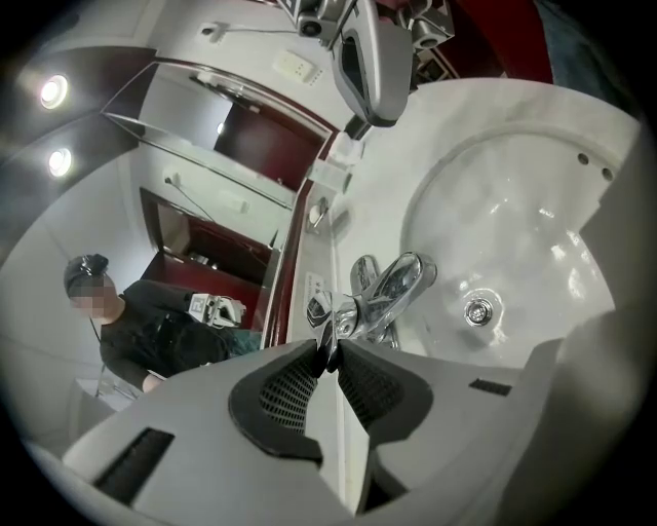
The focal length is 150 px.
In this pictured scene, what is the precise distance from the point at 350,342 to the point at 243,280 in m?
1.749

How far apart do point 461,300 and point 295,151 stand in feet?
6.112

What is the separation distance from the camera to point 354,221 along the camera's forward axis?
1.278ft

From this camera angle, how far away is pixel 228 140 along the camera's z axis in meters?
1.291

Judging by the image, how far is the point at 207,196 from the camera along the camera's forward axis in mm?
756

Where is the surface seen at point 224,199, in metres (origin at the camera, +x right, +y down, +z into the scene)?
(-0.595, -0.363, 0.780)

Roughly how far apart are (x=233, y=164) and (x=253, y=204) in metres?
0.246

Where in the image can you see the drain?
(478, 309)

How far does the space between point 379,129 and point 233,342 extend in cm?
116.7

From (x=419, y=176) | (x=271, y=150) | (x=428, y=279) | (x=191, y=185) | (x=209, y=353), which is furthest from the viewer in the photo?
(x=271, y=150)

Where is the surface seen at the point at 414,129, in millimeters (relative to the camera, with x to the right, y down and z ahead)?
(230, -341, 294)

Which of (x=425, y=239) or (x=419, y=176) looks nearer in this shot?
(x=425, y=239)

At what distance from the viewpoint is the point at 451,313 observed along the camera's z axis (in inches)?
5.36

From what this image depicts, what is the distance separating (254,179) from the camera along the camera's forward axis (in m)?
0.700

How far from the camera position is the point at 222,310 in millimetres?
456

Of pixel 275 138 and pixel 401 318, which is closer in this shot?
pixel 401 318

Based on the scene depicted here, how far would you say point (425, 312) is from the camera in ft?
0.530

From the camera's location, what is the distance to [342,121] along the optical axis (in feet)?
1.748
